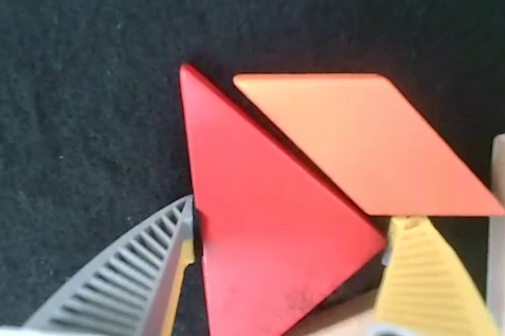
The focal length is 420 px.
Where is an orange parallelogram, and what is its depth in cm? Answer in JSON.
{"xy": [370, 140], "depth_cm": 9.9}
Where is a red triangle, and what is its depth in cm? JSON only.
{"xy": [259, 242], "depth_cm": 10.5}
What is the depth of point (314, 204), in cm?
10.2
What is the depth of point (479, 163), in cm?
10.5
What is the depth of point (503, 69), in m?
0.097
